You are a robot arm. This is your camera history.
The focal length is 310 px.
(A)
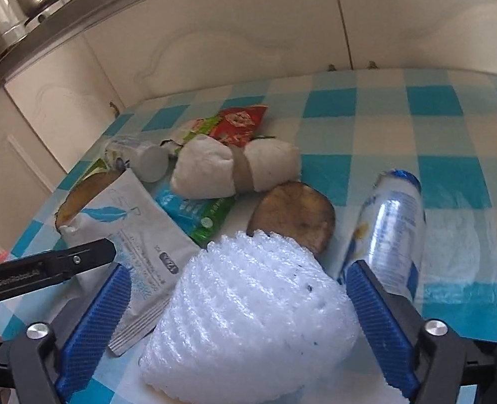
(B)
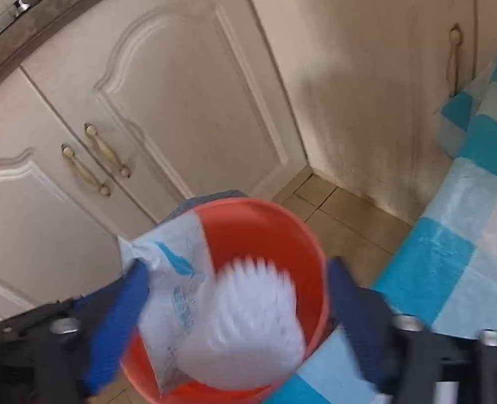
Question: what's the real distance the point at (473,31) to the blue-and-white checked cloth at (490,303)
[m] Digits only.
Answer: 0.320

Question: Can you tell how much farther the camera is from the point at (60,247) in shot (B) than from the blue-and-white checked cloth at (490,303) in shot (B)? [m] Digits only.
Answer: 0.390

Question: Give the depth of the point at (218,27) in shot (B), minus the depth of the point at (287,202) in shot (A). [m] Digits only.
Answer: 0.303

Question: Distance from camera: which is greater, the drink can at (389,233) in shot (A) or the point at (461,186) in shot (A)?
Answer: point at (461,186) in shot (A)

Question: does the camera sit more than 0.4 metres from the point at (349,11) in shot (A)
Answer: no

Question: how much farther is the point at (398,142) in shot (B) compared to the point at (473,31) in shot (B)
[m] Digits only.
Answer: 0.265

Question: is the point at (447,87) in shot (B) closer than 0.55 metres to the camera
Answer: yes

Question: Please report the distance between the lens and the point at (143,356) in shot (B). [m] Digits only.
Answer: 0.266

